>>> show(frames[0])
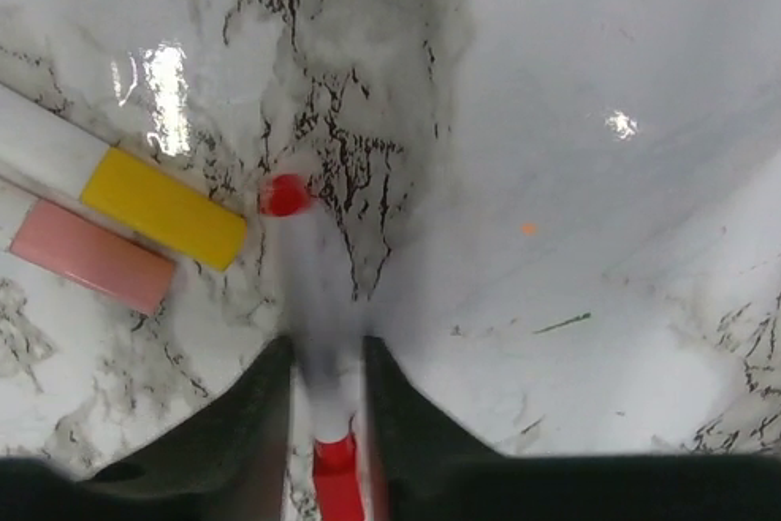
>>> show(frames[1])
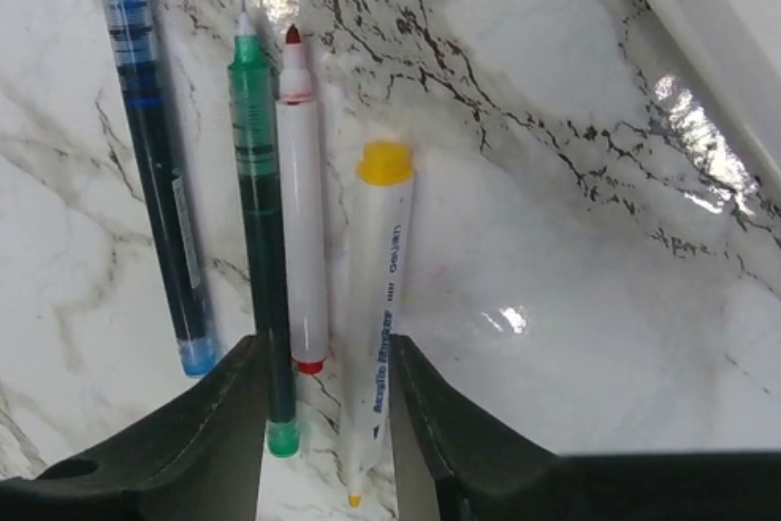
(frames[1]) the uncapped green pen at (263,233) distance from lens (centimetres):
14.9
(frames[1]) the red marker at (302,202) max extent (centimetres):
8.5
